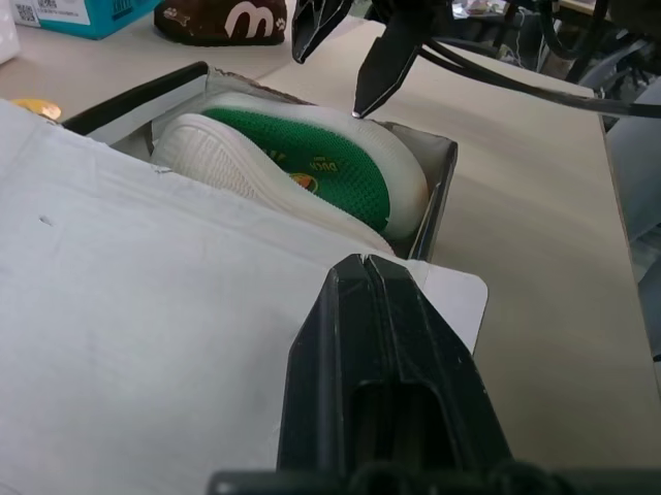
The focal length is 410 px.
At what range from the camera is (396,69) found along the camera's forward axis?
200 millimetres

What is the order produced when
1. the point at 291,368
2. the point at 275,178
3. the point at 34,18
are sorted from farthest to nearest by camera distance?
the point at 34,18
the point at 275,178
the point at 291,368

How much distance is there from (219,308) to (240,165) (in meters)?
0.078

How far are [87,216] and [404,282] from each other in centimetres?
11.0

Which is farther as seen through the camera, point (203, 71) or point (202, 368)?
point (203, 71)

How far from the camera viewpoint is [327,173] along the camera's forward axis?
8.17 inches

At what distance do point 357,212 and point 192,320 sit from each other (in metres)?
0.109

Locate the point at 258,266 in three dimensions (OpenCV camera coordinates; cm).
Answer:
(-2.1, 0.5, 12.2)

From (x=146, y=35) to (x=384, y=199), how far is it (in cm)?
38.2

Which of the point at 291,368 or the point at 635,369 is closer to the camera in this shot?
the point at 291,368

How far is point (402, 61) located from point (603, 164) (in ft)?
1.006

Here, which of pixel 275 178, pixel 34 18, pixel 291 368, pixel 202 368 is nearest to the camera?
pixel 291 368

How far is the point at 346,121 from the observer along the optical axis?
20.9 cm

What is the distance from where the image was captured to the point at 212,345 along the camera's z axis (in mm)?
109

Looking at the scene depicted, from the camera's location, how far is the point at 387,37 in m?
0.202

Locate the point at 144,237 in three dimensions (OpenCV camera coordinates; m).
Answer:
(-0.058, -0.004, 0.127)

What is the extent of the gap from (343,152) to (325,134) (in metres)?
0.013

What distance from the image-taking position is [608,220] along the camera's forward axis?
322 mm

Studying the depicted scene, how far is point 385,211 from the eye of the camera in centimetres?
20.2

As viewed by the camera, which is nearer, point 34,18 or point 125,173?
point 125,173

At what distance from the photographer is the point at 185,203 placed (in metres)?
0.133

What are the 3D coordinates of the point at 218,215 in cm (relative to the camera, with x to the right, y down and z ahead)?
(-3.6, -1.1, 13.0)

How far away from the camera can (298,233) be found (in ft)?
0.421
